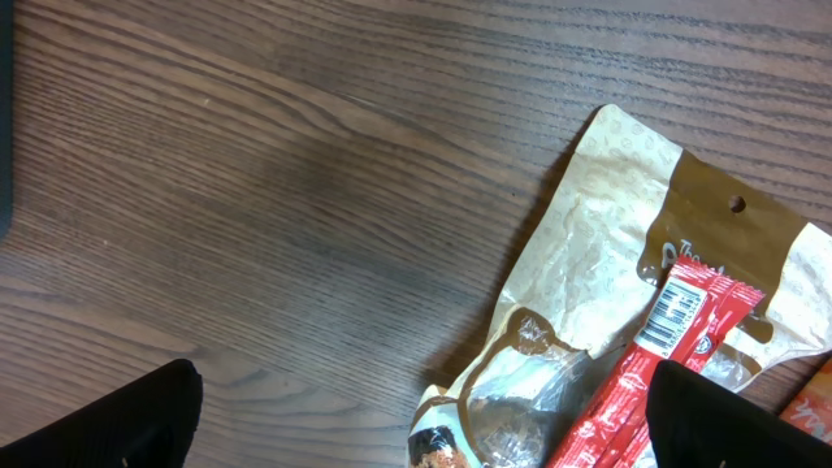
Query: Looking at this photo directly, which side of the picture is the crinkled tan pouch on, right or left?
Result: Right.
Query: If you faced the camera, which of your ears, right or left, would be farther from the crinkled tan pouch?
Result: Right.
Query: If the frame stays fixed, which way must the picture move to put the barcode in the centre, right or left?
Result: Left.
